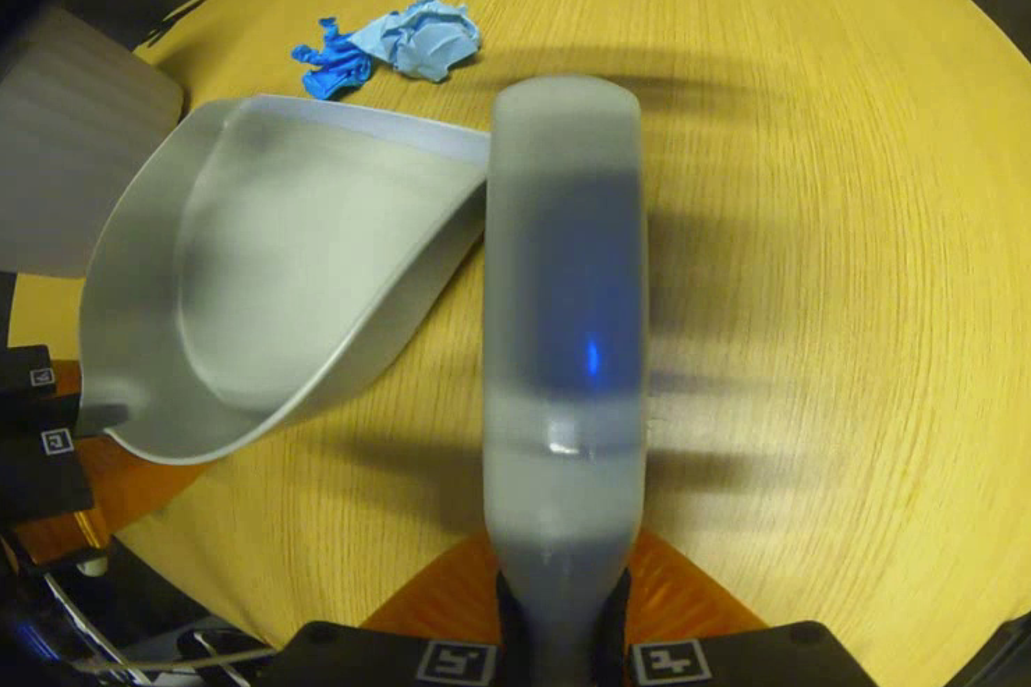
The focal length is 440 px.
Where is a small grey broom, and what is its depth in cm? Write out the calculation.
Position in the image: (564, 329)
Endpoints: (484, 451), (644, 451)
Span in pixels = 644 - 484 = 160 px
Physical span ≈ 3.2 cm
Distance from the camera = focal length × physical span / span in pixels = 440 × 3.2 / 160 = 8.8 cm
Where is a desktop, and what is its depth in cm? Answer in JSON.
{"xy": [885, 258], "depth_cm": 12.8}
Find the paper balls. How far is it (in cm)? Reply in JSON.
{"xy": [399, 49], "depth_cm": 13.7}
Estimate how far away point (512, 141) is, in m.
0.081
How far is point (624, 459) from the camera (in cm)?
8.4
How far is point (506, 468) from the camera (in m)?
0.084
